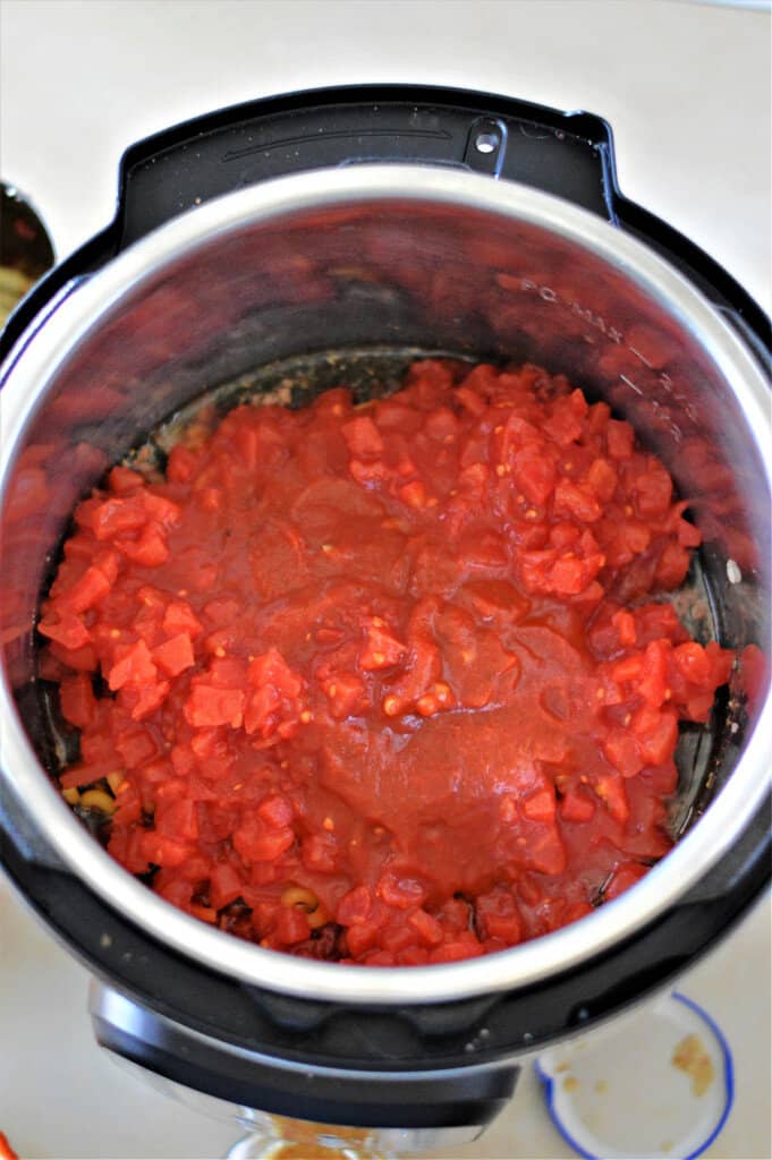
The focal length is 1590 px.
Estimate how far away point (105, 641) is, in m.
0.538
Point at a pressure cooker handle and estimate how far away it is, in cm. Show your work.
Position in the image: (363, 141)
Opposite edges: (122, 161), (610, 134)
Apparent size = √((610 − 122)² + (161 − 134)²) = 489 px
Real size ≈ 15.5 cm
Distance = focal length × real size / apparent size = 1590 × 15.5 / 489 = 50.4 cm
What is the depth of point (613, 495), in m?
0.559
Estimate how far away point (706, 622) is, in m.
0.572
